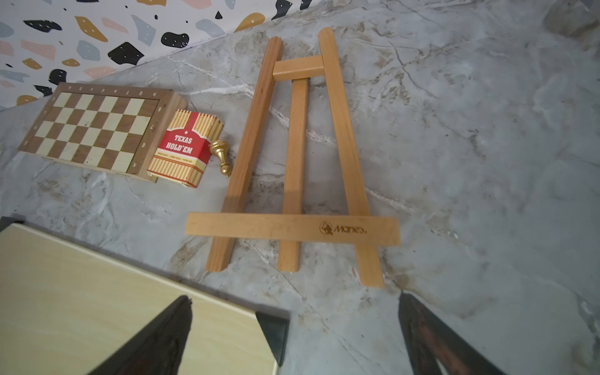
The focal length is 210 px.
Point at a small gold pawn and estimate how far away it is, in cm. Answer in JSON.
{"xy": [220, 155], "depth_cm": 26.0}
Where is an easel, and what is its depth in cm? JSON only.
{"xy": [294, 181], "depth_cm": 22.9}
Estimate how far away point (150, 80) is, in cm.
35.1
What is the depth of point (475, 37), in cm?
25.2
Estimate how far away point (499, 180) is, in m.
0.20
